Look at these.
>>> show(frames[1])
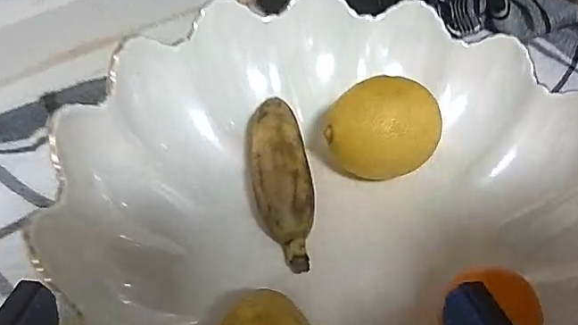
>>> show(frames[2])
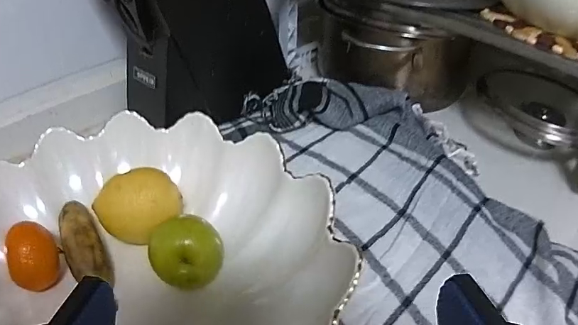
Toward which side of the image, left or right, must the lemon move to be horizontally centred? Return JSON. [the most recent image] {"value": "right"}
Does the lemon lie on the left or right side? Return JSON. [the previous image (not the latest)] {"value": "right"}
